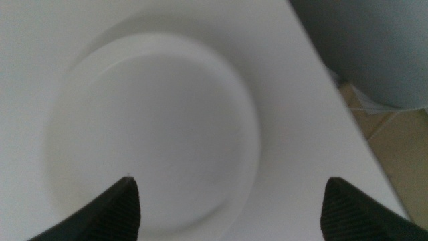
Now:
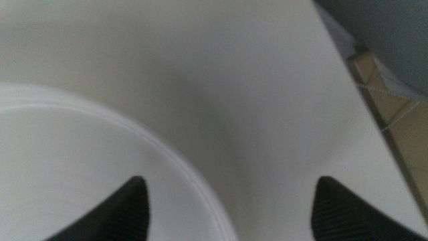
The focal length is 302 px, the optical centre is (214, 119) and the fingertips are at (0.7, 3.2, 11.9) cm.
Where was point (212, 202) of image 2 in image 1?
[247, 112]
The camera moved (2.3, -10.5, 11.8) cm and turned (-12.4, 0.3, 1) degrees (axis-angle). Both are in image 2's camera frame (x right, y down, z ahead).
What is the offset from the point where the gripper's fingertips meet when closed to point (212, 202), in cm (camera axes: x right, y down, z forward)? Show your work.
In image 1: (247, 112)
Lens distortion: small
Corrected for the turn = (247, 112) rotated by (12.4, -0.3, -1) degrees = (246, 45)
Shift in y = 45 - 202 = -157 px
Pixels from centre = 45 - 119 = -74 px
Depth = (focal length * move down - pixels from centre * move ahead) / shift = (302 * (-10.5) - (-74) * 11.8) / (-157) = (-3171 - (-873.2)) / (-157) = -2297.8 / (-157) = 14.6 cm
Right of the camera = (x - centre x) * depth / focal length = (212 - 214) * 14.6 / 302 = -0.1 cm
Down from the camera = (y - centre y) * depth / focal length = (202 - 119) * 14.6 / 302 = 4.0 cm
From the fingertips = (right, down, depth) - fingertips = (-0.1, 4.0, 14.6) - (0.7, 3.2, 11.9) = (-0.8, 0.8, 2.7) cm
Is that point where the fingertips would close? no
